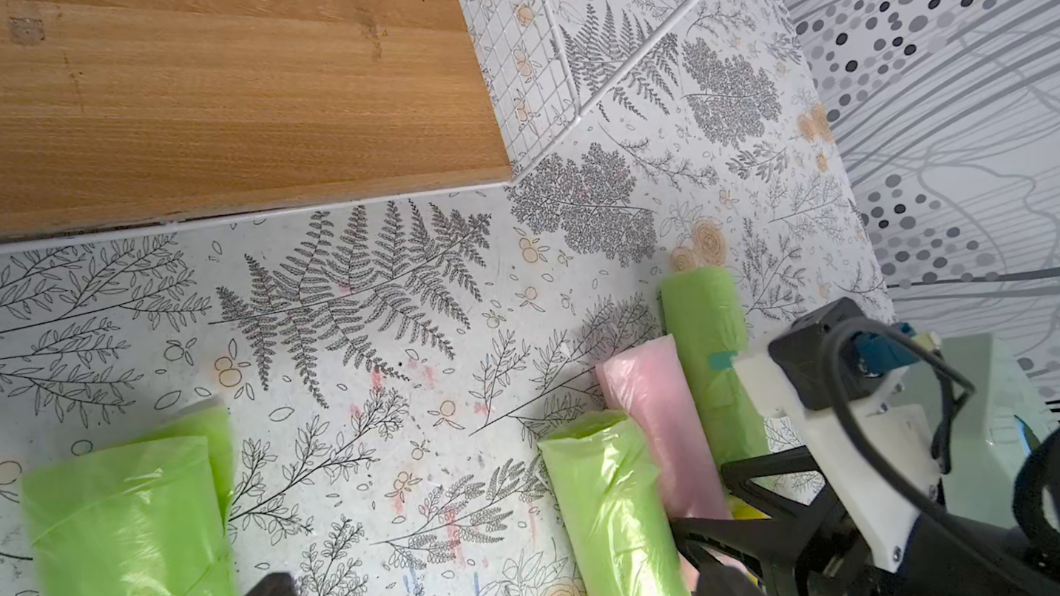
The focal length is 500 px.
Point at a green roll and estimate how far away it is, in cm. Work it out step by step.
Location: (595, 453)
Opposite edges: (586, 584), (677, 556)
Size in the image = sqrt((677 - 586)^2 + (584 - 556)^2) = 95 px
True size: about 5.1 cm
Depth = focal length * true size / size in the image = 500 * 5.1 / 95 = 26.8 cm
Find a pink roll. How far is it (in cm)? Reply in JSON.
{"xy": [640, 379], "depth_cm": 29.3}
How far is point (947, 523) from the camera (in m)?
0.18
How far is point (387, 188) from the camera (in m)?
0.27
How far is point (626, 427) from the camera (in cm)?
27.0
